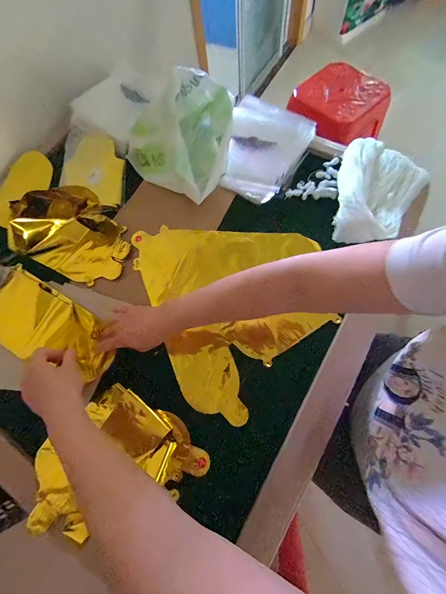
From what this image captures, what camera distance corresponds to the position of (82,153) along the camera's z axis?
63.0 centimetres

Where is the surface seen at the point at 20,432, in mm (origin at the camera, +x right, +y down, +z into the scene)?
(-379, 253, 479)

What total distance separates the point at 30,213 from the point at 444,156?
0.848 metres

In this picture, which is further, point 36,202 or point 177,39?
point 177,39

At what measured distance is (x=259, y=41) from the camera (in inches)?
77.86

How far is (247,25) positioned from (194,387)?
8.034 feet

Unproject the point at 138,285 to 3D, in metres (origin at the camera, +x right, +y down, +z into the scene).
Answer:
(-0.178, -0.024, 0.535)

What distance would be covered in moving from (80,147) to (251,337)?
619 mm

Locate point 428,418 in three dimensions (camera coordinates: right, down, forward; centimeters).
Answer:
(20.2, 12.0, 25.2)

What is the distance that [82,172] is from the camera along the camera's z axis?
0.636 meters

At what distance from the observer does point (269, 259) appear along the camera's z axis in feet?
1.720

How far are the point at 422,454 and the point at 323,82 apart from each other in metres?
1.269

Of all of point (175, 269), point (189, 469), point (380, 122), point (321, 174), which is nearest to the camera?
point (189, 469)

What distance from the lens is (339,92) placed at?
1.004 m

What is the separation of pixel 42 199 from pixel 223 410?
558 mm

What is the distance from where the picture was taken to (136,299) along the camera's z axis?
1.706 feet

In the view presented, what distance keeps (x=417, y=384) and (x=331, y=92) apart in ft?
3.911

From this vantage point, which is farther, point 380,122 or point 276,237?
point 380,122

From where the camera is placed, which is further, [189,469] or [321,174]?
[321,174]

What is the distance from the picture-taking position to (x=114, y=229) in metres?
0.585

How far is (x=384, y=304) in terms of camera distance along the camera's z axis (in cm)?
27.5

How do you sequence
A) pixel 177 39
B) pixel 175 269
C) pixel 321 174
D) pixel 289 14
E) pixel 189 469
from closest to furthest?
pixel 189 469, pixel 175 269, pixel 321 174, pixel 177 39, pixel 289 14

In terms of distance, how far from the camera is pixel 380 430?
0.287 meters
